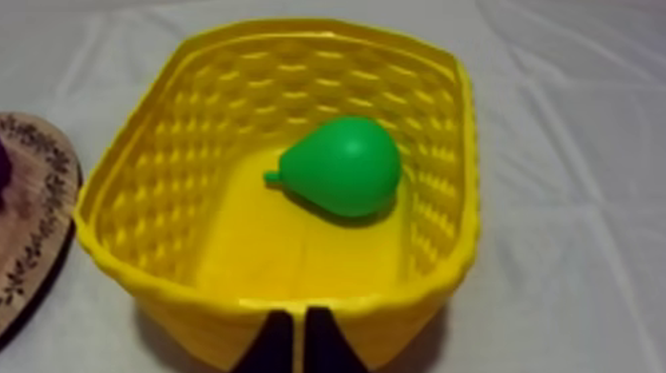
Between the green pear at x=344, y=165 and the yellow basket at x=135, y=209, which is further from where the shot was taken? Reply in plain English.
The green pear lies farther out.
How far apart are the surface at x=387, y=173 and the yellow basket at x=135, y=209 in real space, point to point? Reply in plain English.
Looks like 154 mm.
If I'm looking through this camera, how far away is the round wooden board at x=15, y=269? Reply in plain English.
It's 302 mm away.
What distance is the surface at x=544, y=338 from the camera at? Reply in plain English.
Around 279 mm.
